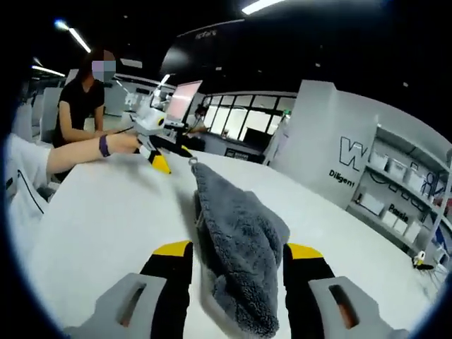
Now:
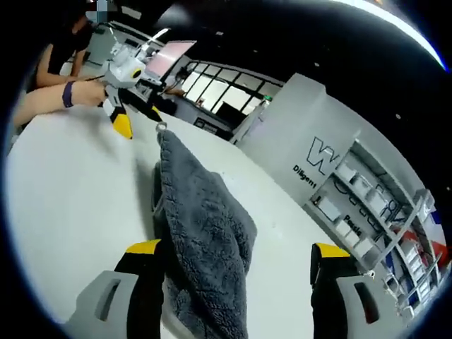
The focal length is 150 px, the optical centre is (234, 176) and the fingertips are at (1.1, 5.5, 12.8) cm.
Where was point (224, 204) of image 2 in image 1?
[253, 208]
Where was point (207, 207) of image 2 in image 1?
[237, 212]
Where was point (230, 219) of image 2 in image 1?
[257, 218]
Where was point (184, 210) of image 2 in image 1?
[219, 216]
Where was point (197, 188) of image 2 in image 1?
[229, 200]
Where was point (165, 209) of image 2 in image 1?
[205, 218]
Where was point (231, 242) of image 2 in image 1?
[260, 235]
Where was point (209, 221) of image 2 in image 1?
[240, 221]
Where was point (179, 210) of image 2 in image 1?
[216, 217]
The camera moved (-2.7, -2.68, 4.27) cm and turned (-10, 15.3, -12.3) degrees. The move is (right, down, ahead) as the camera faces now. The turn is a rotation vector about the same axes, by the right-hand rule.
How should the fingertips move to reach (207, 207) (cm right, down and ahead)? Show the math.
Same point in image 1: (237, 212)
Lens distortion: small
With the camera's turn undone = (237, 212) rotated by (10, -15.3, 12.3) degrees = (192, 181)
Disparity in y = 181 - 207 = -26 px
Pixels from centre = 181 - 176 = 5 px
Depth = (focal length * move down - pixels from centre * move ahead) / disparity = (150 * (-2.68) - 5 * 4.27) / (-26) = (-402 - 21.35) / (-26) = -423.35 / (-26) = 16.3 cm
Right of the camera = (x - centre x) * depth / focal length = (207 - 234) * 16.3 / 150 = -2.9 cm
Down from the camera = (y - centre y) * depth / focal length = (207 - 176) * 16.3 / 150 = 3.4 cm
Offset = (right, down, depth) - fingertips = (-2.9, 3.4, 16.3) - (1.1, 5.5, 12.8) = (-4.0, -2.1, 3.5) cm
Between the fingers? no
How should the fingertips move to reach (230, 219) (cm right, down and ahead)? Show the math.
Same point in image 1: (257, 218)
Lens distortion: small
With the camera's turn undone = (257, 218) rotated by (10, -15.3, 12.3) degrees = (210, 190)
Disparity in y = 190 - 219 = -29 px
Pixels from centre = 190 - 176 = 14 px
Depth = (focal length * move down - pixels from centre * move ahead) / disparity = (150 * (-2.68) - 14 * 4.27) / (-29) = (-402 - 59.78) / (-29) = -461.78 / (-29) = 15.9 cm
Right of the camera: about -0.4 cm
Down from the camera: about 4.8 cm
Offset = (right, down, depth) - fingertips = (-0.4, 4.8, 15.9) - (1.1, 5.5, 12.8) = (-1.5, -0.7, 3.1) cm
Between the fingers? no
